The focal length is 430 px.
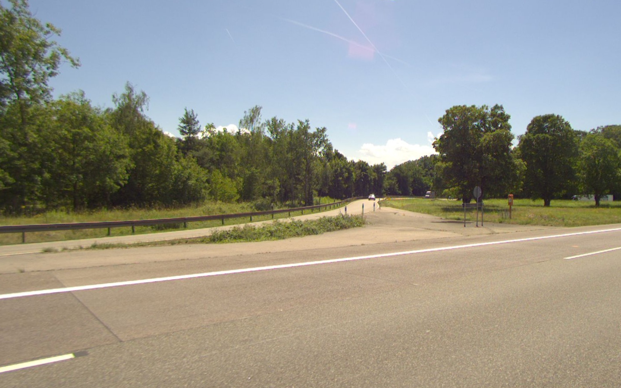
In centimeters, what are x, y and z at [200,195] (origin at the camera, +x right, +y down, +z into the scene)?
(-1201, 18, 4800)

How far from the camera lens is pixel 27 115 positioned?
1228 inches

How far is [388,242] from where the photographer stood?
15.9m

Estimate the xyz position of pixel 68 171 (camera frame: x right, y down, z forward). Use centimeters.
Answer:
(-1796, -160, 3333)

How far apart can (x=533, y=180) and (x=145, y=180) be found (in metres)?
67.1

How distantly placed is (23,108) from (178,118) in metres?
22.4

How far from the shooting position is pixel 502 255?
38.7 ft

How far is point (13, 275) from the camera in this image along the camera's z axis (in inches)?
362

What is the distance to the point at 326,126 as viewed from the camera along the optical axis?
6249 cm

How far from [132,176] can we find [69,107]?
10.9m

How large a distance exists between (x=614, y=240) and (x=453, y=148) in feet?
111

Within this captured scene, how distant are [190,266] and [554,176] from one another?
7967 centimetres

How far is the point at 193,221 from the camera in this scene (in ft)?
113

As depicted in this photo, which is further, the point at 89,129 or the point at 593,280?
the point at 89,129

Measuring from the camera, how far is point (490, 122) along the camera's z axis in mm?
51722

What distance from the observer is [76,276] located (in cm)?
907

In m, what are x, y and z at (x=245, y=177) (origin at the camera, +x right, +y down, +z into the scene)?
(-9.19, -2.25, 61.69)

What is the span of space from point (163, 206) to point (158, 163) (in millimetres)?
3950

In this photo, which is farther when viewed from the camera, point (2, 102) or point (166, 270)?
point (2, 102)

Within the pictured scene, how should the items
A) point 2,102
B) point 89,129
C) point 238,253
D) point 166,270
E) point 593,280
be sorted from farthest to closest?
point 89,129 > point 2,102 > point 238,253 > point 166,270 > point 593,280

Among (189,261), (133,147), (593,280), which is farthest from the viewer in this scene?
(133,147)

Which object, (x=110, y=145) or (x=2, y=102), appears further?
(x=110, y=145)

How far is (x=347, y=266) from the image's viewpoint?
10.0 metres
